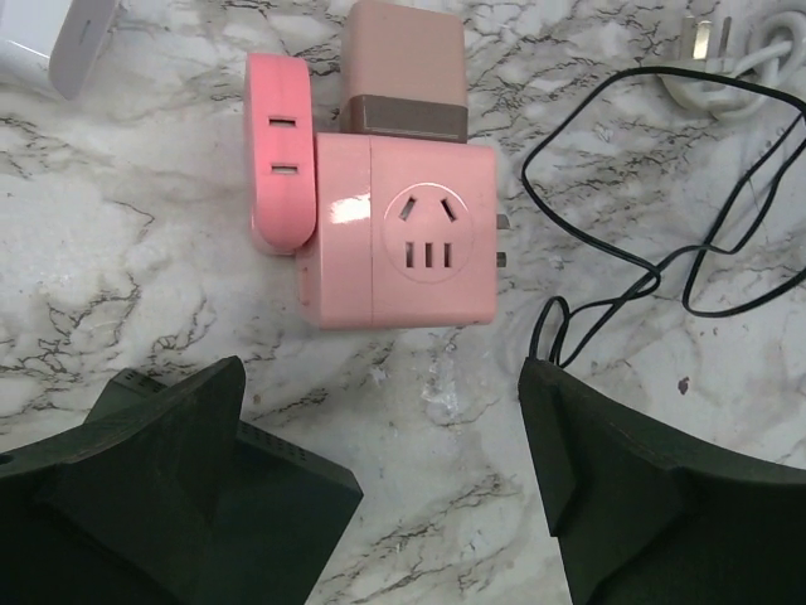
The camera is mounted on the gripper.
<question>If the arm slides the white adapter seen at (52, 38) to the right in the image, does that move it toward or away from the pink socket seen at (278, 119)?
(A) toward
(B) away from</question>
<answer>(A) toward</answer>
<question>Going to the white adapter after the pink socket, would the gripper head left or right?
(A) right
(B) left</question>
<answer>(B) left</answer>
